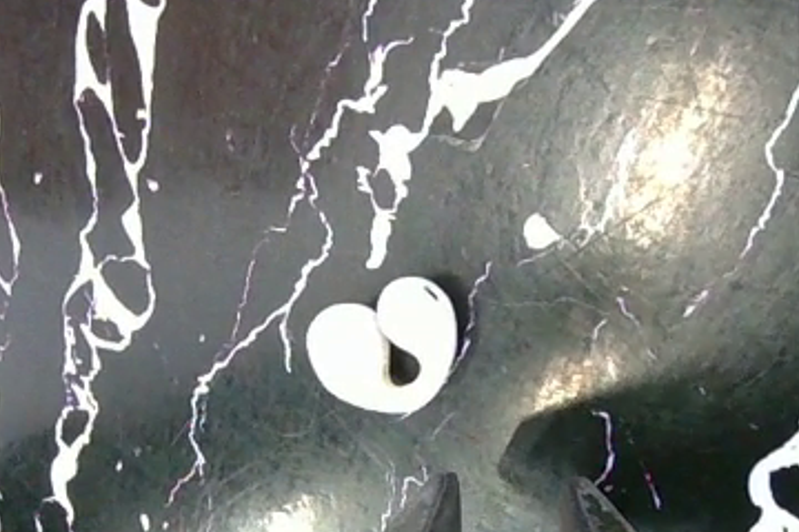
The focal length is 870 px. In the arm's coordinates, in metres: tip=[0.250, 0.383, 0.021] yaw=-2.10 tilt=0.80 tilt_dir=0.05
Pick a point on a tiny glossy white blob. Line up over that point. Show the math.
Tiny glossy white blob: pixel (351, 335)
Where the gripper would land: (529, 482)
Gap right in the picture ≈ -0.030 m
Gap up in the picture ≈ 0.026 m
Picture right, in the arm's axes = (cos(yaw), sin(yaw)) = (cos(-2.10), sin(-2.10)) = (-0.505, -0.863)
Picture up, in the arm's axes = (-sin(yaw), cos(yaw)) = (0.863, -0.505)
Move = gap right * picture right + gap up * picture up = -0.030 * (-0.505, -0.863) + 0.026 * (0.863, -0.505) = (0.038, 0.013) m
Goal = tip + move = (0.250, 0.383) + (0.038, 0.013) = (0.288, 0.396) m
Distance to move = sqrt(0.038^2 + 0.013^2) = 0.040 m
Already lined up (within 0.02 m)? 0.040 >= 0.02, so no
